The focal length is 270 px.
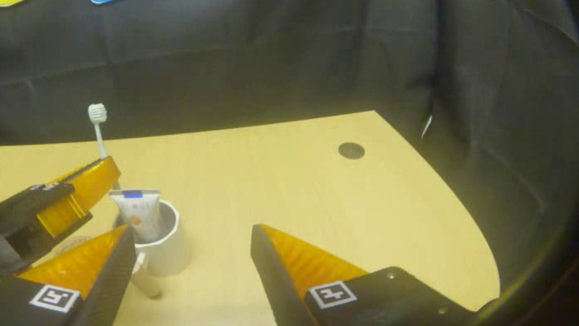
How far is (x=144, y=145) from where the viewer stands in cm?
52.8

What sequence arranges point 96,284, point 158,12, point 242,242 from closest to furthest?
point 96,284 < point 242,242 < point 158,12

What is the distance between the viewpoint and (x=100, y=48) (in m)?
0.463

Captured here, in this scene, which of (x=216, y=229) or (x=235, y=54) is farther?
(x=235, y=54)

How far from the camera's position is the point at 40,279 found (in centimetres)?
6.1

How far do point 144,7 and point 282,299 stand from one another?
0.641 metres

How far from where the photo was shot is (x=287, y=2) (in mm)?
496

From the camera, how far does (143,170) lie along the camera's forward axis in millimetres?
458

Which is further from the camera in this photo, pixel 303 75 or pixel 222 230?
pixel 303 75

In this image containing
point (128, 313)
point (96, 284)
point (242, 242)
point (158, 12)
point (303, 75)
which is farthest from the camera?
point (303, 75)

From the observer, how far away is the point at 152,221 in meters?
0.242

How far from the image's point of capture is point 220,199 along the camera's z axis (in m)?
0.422

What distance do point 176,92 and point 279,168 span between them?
33.7 cm

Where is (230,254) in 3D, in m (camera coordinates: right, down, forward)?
(-0.069, 0.143, 0.339)

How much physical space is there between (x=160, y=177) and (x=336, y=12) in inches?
22.38

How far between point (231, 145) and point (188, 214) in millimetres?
212

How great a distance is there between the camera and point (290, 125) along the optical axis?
0.619m

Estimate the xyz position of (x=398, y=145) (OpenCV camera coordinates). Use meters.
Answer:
(0.242, -0.031, 0.551)

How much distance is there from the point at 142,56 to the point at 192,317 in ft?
1.988

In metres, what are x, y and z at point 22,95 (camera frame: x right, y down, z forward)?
(-0.748, -0.192, 0.452)

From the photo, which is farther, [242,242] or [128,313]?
[242,242]

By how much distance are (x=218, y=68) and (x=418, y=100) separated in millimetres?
602

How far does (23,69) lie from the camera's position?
1.343 feet
